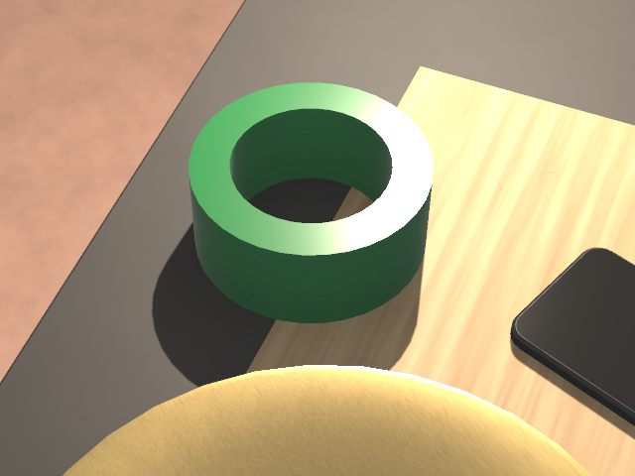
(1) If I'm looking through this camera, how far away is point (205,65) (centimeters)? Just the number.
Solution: 72.8
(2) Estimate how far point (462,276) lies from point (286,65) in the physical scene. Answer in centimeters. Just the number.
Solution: 17.7
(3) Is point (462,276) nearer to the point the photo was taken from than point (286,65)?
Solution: yes
